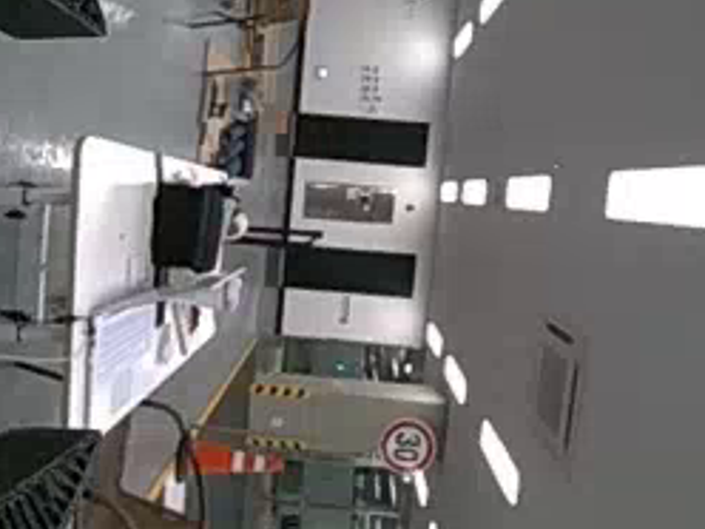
Input: How far do you reckon the spot at (646, 78) is from the spot at (533, 277)? (Unit: feet) No need to be exact. Digits only.
Output: 7
Input: How far from the camera would you say the spot at (32, 194) is? (Unit: feet) No need to be exact. Digits only.
Output: 4
Input: What's the depth to the spot at (513, 385)? (Unit: feet) No need to be exact. Digits only.
Output: 18
Input: Which one is less deep in the scene, the spot at (601, 334) or the spot at (666, 408)?
Output: spot at (666, 408)
Input: At what distance from the camera does the spot at (533, 277) appear? (Unit: feet) No need to be exact. Digits only.
Output: 17
Input: does the camera sit more than 7ft from the spot at (646, 78)
Write 1 for yes and 0 for no.
Output: 1
Input: Compute the depth of the spot at (518, 430) in camera coordinates. (Unit: feet) No need to be exact. Digits only.
Output: 17
